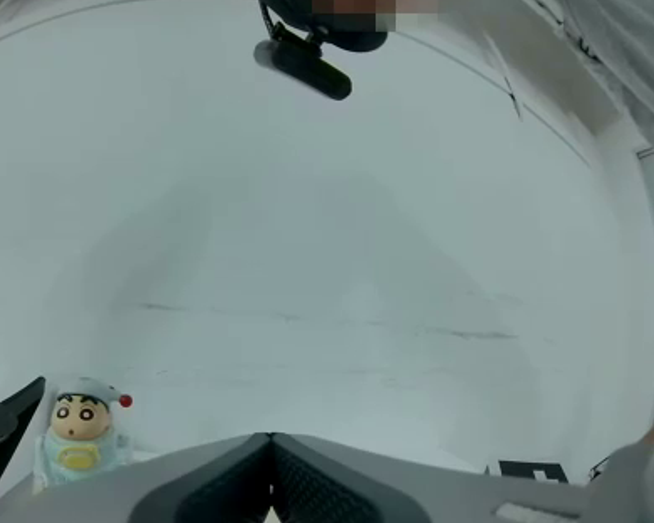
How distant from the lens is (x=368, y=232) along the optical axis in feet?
1.99

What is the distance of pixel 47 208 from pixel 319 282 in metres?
0.66

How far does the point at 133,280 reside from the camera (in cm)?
41.2

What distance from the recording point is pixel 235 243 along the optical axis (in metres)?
0.50

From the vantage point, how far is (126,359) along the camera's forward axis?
37.2cm

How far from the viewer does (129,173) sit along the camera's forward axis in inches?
17.97

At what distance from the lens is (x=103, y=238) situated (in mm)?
407

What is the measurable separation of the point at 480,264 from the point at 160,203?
83.6 cm

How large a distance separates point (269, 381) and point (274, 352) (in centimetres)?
6.0

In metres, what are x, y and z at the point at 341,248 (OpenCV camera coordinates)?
(0.032, -0.028, 0.575)

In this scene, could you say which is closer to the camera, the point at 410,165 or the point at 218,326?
the point at 218,326

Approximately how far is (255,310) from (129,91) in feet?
2.20

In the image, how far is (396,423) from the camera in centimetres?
53.1

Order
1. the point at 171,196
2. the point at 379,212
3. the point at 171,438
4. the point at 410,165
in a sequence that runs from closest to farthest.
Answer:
the point at 171,438
the point at 171,196
the point at 379,212
the point at 410,165

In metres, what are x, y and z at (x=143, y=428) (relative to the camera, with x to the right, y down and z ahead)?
(-0.359, 0.329, 0.348)

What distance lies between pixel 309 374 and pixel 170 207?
46.3 centimetres

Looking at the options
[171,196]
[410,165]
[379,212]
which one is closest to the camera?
[171,196]

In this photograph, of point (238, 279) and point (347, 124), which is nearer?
point (238, 279)

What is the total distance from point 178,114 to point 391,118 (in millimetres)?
572

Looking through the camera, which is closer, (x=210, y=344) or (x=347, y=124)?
(x=210, y=344)

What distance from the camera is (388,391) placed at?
539mm

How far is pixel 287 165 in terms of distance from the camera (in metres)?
0.58

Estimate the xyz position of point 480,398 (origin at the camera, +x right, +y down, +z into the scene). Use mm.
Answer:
(457, 363, 631)
